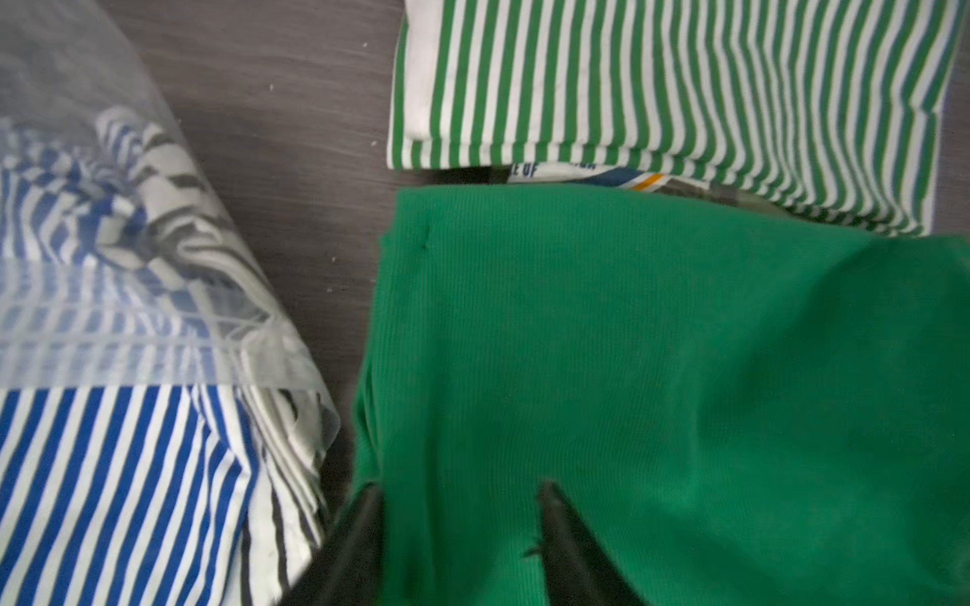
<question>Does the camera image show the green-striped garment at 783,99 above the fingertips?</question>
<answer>Yes.</answer>
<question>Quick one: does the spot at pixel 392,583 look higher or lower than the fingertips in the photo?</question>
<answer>The spot at pixel 392,583 is lower in the photo.</answer>
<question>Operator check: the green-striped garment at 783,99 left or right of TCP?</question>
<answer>Confirmed: right.</answer>
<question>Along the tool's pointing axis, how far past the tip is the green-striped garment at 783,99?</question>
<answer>Around 11.6 centimeters forward.</answer>
